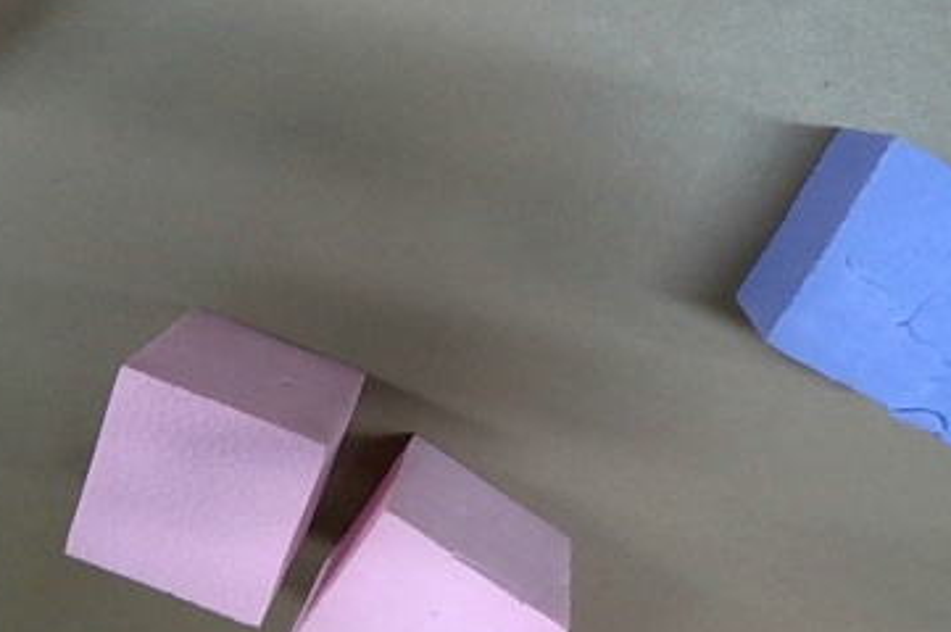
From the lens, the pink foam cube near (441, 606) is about 11.0 in away.
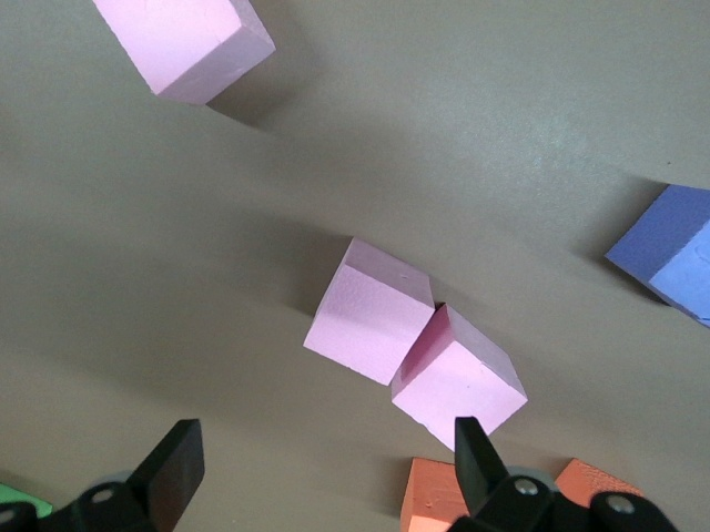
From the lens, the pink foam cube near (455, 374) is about 10.2 in away.
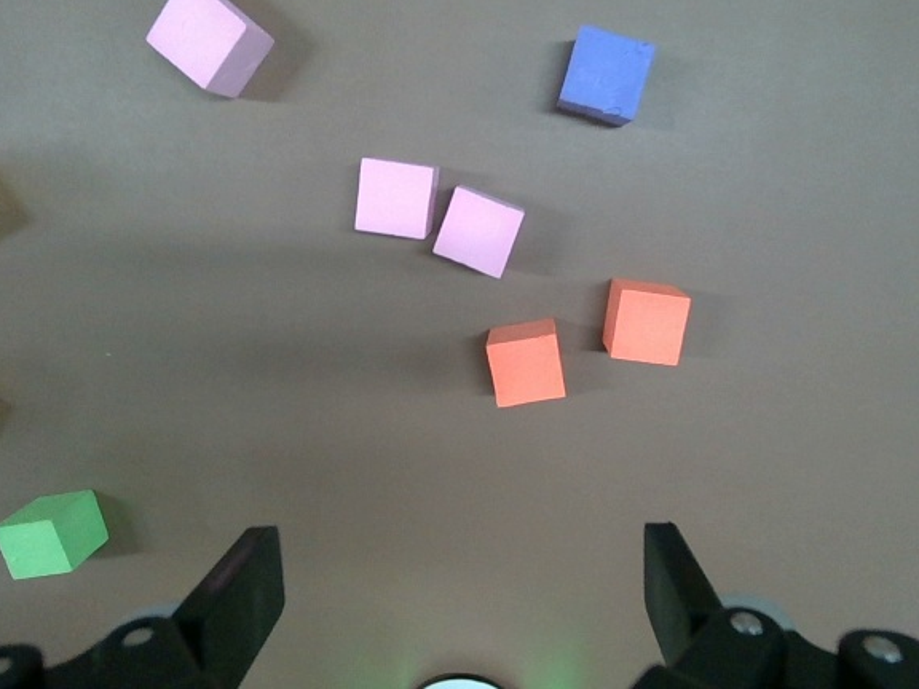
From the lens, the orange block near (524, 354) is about 21.2 in away.
